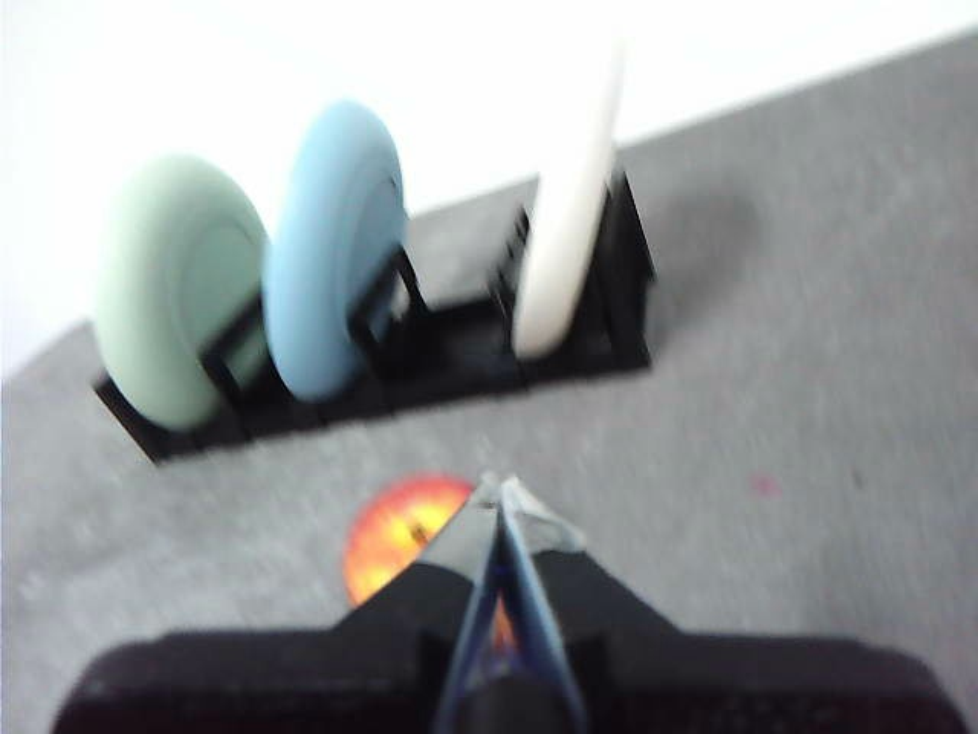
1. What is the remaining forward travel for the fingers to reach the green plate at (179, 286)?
The green plate at (179, 286): 32.8 cm.
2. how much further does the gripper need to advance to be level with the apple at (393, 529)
12.0 cm from the fingertips.
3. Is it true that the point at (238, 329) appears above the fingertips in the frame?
Yes.
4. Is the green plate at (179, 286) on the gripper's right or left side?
I'm going with left.
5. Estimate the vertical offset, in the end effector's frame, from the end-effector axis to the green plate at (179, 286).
Move 4.4 cm down.
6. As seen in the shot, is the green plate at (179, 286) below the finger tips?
No.
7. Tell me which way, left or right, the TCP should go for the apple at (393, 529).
Left!
